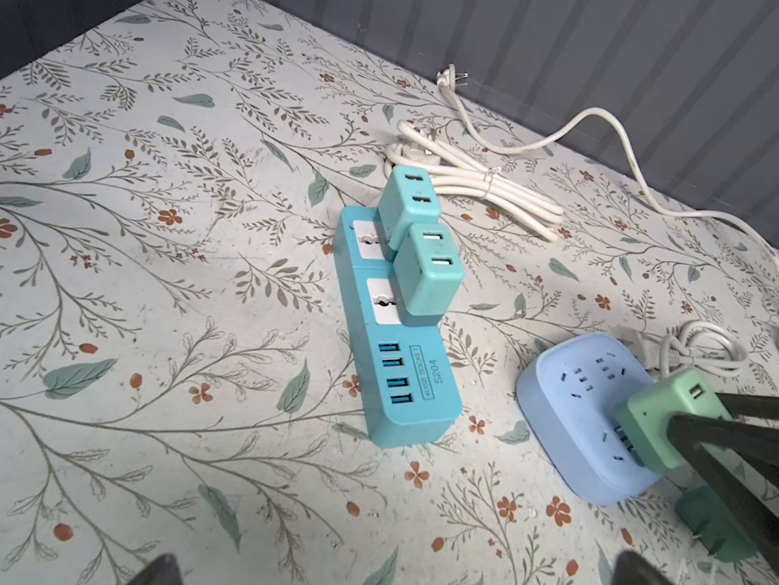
Turn the image a quarter turn counterclockwise. Which of the teal power strip located at [410, 393] or the light-blue cube socket located at [410, 204] would then be further left? Answer: the light-blue cube socket
Ranking the objects by how close they appear to the image's bottom edge, closest first, does the light-blue cube socket located at [410, 204] rank above the teal power strip located at [410, 393]? Answer: no
